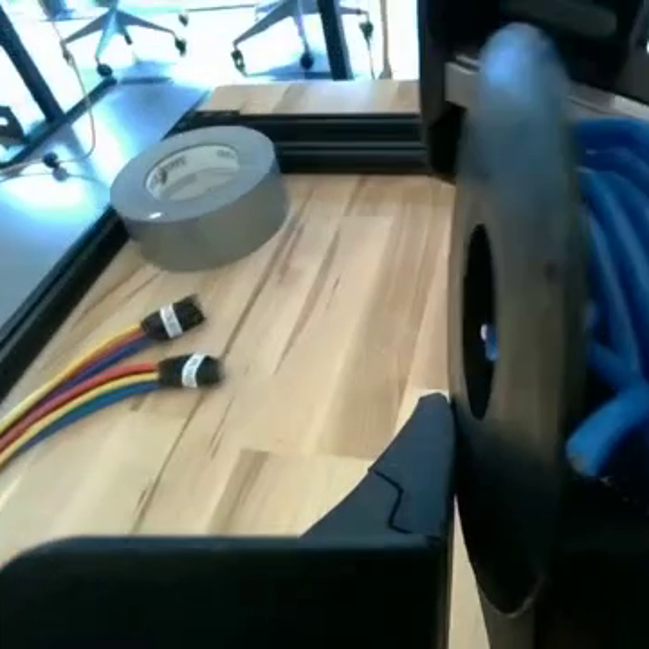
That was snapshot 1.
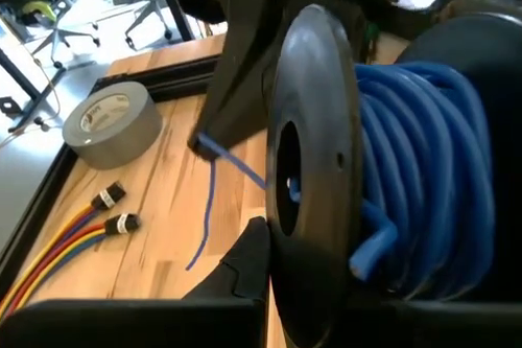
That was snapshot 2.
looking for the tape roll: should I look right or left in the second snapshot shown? Left.
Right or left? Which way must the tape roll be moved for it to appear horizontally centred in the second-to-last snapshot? Right.
